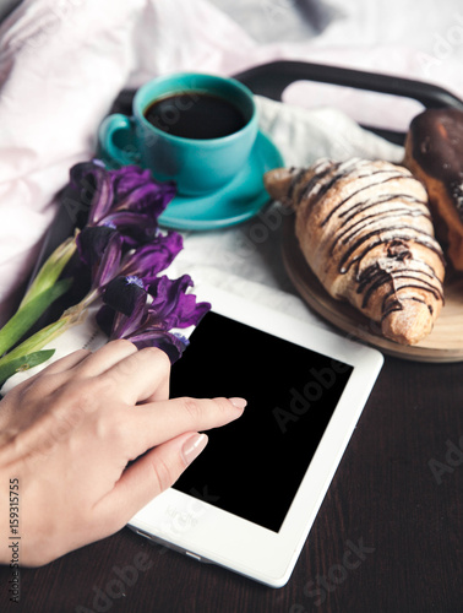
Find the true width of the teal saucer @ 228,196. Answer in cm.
12.0
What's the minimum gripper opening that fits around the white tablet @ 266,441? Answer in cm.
11.4
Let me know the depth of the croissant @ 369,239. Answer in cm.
64.7
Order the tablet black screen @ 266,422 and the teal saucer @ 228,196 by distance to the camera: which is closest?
tablet black screen
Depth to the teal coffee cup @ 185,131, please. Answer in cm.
72.2
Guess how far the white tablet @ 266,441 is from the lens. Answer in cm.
59.8
